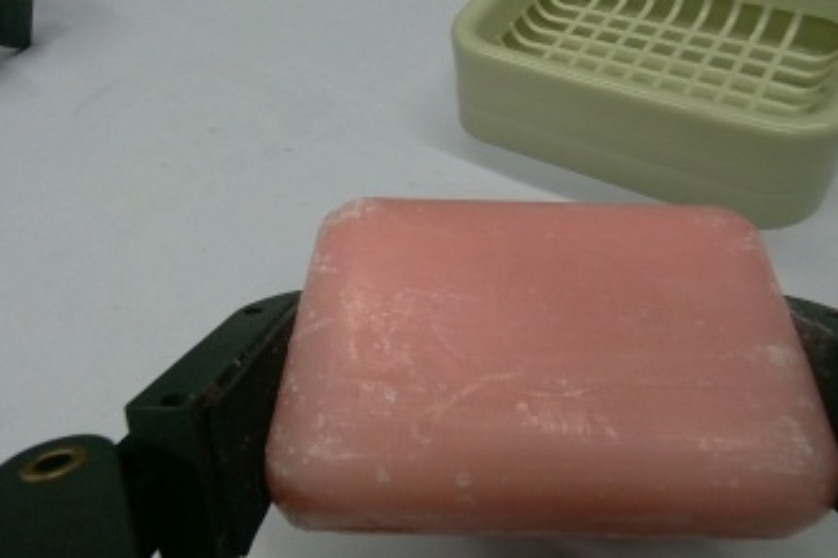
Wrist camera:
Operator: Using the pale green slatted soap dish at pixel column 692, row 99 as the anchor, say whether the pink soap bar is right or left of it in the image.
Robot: left
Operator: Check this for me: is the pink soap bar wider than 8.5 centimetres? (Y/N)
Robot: N
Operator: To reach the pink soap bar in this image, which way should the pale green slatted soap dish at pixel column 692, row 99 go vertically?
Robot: down
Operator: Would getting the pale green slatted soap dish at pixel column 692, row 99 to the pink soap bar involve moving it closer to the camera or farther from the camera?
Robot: closer
